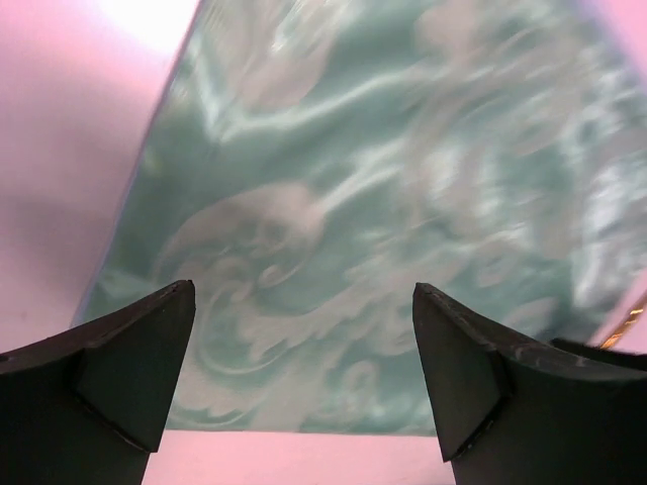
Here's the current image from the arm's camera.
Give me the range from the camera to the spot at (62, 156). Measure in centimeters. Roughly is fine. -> 19 cm
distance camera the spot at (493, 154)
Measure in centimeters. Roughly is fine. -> 30 cm
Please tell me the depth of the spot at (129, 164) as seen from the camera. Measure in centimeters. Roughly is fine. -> 20 cm
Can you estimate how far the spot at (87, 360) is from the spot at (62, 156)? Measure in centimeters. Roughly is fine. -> 15 cm
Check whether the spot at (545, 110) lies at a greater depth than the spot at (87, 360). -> yes
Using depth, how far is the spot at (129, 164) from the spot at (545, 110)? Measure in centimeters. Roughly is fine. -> 30 cm
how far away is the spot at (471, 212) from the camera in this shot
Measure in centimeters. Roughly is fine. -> 32 cm
